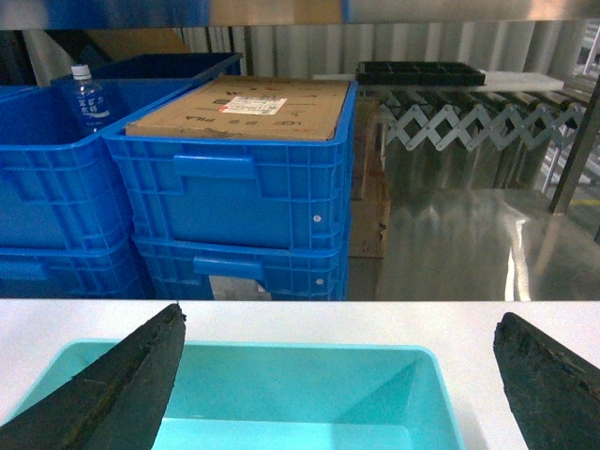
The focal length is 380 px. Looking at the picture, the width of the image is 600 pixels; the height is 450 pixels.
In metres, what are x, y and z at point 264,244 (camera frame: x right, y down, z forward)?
(-0.059, 0.013, 0.542)

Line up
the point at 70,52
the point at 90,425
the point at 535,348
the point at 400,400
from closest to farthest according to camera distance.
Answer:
the point at 90,425 → the point at 535,348 → the point at 400,400 → the point at 70,52

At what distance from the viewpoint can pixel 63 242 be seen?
0.539 metres

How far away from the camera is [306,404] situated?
0.350 m

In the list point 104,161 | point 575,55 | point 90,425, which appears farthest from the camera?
point 575,55

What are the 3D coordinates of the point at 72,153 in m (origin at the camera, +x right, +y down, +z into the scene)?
(-0.286, -0.101, 0.460)

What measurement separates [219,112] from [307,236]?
26.5 centimetres

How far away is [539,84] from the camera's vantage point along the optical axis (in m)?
1.435

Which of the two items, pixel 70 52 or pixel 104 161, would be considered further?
pixel 70 52

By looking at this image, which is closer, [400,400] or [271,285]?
[400,400]

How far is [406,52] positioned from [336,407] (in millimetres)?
1850

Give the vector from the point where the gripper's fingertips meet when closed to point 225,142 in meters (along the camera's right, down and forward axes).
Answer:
(-0.107, -0.137, 0.359)

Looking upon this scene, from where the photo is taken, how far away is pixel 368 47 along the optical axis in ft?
5.966

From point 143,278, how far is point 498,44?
1.871 metres

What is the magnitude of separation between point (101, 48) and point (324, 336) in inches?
48.95

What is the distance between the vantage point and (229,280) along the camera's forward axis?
0.586 m

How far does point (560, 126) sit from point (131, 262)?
4.790 feet

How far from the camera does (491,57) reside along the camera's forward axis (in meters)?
1.764

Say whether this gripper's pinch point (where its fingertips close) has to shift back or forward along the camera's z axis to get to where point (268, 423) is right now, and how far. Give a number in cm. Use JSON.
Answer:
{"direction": "forward", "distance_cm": 26.3}

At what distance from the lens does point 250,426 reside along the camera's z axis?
362 millimetres

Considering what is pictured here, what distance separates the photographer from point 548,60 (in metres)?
1.787

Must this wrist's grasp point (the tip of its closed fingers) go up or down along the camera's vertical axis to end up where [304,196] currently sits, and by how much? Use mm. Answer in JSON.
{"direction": "up", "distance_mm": 73}

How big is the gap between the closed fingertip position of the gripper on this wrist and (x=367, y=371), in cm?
24.6

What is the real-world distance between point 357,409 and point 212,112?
485 mm

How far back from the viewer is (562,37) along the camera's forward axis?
5.706 feet

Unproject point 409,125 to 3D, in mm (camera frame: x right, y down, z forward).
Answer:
(374, -397, 1357)

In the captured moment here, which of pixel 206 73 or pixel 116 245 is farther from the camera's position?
pixel 206 73
